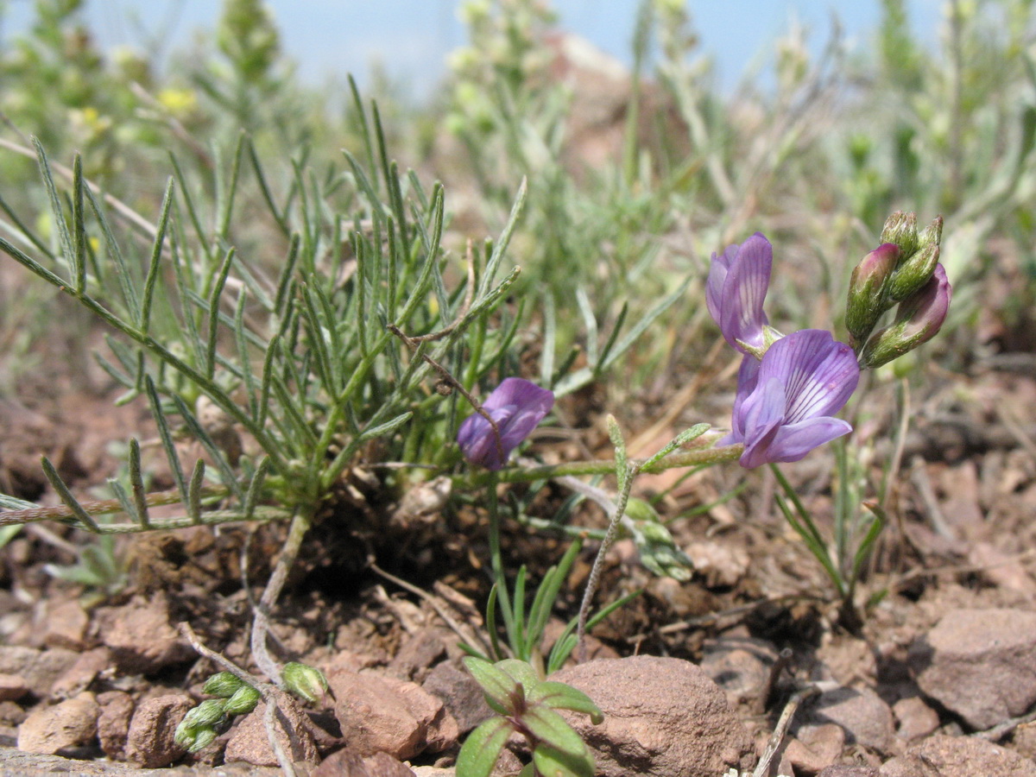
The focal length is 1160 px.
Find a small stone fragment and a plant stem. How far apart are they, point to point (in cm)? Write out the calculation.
Small stone fragment: at (388, 715), depth ~ 15.1 cm
Plant stem: at (601, 466), depth ~ 15.9 cm
Offset across the image ~ 4.3 cm
Depth offset = 15.9 - 15.1 = 0.8 cm
Straight-line distance = sqrt(offset across the image**2 + depth offset**2) = sqrt(4.3**2 + 0.8**2) = 4.4 cm
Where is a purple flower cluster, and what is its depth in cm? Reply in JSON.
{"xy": [776, 364], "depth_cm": 14.6}
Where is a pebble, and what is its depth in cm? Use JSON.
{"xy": [156, 730], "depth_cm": 15.2}
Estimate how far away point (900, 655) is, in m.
0.184
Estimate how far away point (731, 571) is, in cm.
19.6
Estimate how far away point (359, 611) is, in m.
0.182
